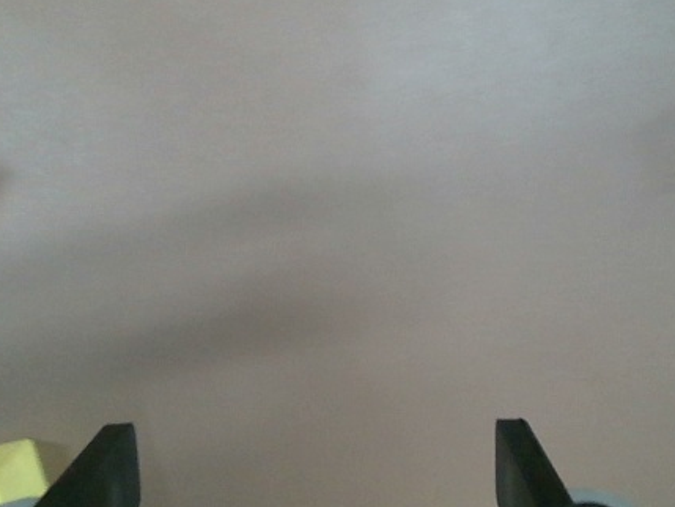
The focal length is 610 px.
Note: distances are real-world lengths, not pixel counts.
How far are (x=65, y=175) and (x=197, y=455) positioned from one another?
27.5cm

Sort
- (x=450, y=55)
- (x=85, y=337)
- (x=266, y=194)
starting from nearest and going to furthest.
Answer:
(x=450, y=55), (x=266, y=194), (x=85, y=337)

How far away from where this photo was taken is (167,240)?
527 millimetres

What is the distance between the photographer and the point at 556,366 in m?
0.531

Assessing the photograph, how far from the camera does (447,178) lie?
19.73 inches

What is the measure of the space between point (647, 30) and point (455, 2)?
0.512 feet

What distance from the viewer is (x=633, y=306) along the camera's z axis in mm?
515

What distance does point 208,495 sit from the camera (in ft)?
1.897

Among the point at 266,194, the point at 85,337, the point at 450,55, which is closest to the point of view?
the point at 450,55

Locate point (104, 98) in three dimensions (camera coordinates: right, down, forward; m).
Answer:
(-0.193, -0.129, 0.503)

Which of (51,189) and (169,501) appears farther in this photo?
(169,501)

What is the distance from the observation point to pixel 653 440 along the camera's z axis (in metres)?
0.541

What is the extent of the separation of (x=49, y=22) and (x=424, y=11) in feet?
1.004

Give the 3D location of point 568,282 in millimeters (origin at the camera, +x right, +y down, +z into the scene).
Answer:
(197, 25, 514)

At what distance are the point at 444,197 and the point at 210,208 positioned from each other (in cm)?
19.8

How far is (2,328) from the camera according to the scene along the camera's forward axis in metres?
0.554

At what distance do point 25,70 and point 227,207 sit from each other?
20.1 centimetres

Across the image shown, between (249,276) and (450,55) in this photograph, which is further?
(249,276)

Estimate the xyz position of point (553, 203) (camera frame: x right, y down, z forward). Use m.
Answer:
(0.180, -0.042, 0.501)

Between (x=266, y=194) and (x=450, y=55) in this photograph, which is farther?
(x=266, y=194)

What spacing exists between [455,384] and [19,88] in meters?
0.448

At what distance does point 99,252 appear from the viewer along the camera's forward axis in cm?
53.3

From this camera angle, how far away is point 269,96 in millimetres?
495
